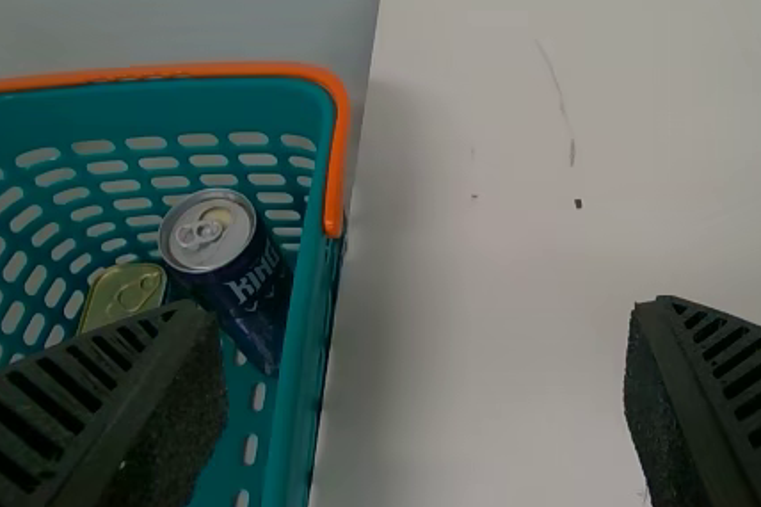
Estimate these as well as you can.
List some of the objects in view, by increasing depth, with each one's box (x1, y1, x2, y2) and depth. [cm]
1. dark blue soda can: [158, 189, 292, 375]; 37.5 cm
2. gold tin can: [78, 262, 167, 333]; 48.1 cm

